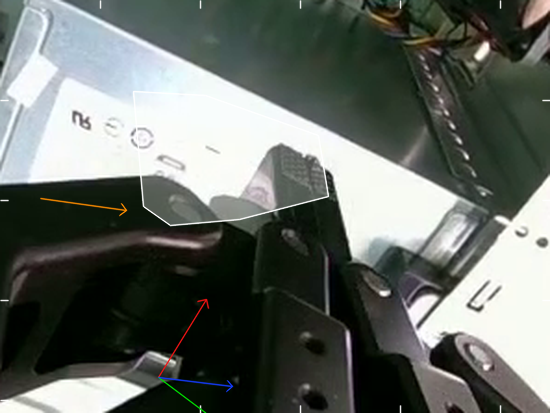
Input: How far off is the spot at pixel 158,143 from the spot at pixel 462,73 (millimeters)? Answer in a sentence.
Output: Measured in 3D, the distance from the spot at pixel 462,73 to the spot at pixel 158,143 is 159 mm.
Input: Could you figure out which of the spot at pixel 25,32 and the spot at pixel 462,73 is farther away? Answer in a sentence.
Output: Of the spot at pixel 25,32 and the spot at pixel 462,73, the one sitting further away is the spot at pixel 462,73.
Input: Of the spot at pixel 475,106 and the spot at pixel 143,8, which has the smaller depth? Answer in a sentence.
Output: Of the spot at pixel 143,8 and the spot at pixel 475,106, the one nearer the lens is the spot at pixel 143,8.
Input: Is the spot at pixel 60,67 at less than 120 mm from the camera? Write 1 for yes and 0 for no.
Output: 0
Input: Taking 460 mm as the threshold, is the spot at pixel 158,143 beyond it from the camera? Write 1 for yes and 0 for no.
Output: 0
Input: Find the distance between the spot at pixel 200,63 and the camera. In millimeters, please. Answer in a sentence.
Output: The spot at pixel 200,63 lies at roughly 196 mm from the camera.
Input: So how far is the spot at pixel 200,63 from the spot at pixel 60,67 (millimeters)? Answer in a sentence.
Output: The 3D distance between the spot at pixel 200,63 and the spot at pixel 60,67 comes to 37 mm.
